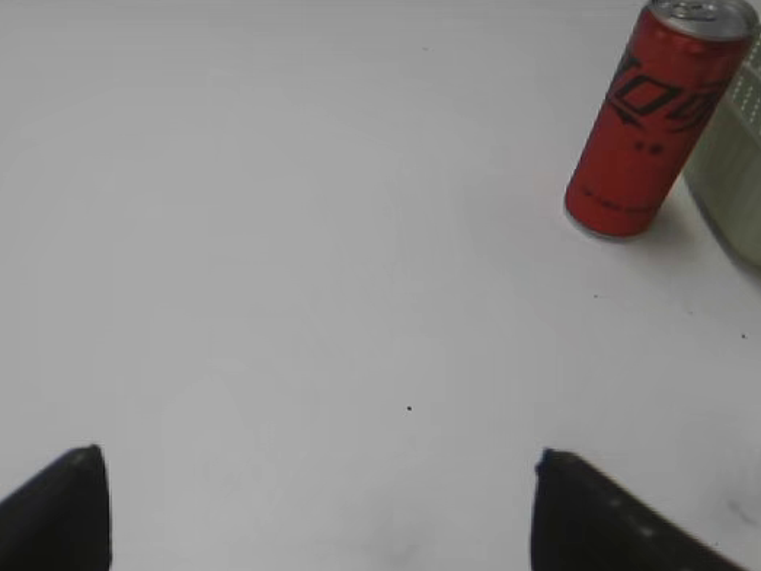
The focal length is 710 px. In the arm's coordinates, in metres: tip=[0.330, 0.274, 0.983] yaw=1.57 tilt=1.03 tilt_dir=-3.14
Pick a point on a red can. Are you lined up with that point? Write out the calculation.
Red can: at (648, 114)
Where the gripper would land if lowered straight down: below the image
Gap right in the image ≈ 0.188 m
Gap up in the image ≈ 0.289 m
Image right, in the arm's axes = (cos(yaw), sin(yaw)) = (cos(1.57), sin(1.57)) = (0.001, 1.000)
Image up, in the arm's axes = (-sin(yaw), cos(yaw)) = (-1.000, 0.001)
Move = gap right × image right + gap up × image up = 0.188 × (0.001, 1.000) + 0.289 × (-1.000, 0.001) = (-0.289, 0.188) m
New position = tip + move = (0.330, 0.274) + (-0.289, 0.188) = (0.041, 0.462) m
Length of the move = √((-0.289)² + 0.188²) = 0.345 m
Lined up (within 0.02 m)? 0.345 ≥ 0.02, so no
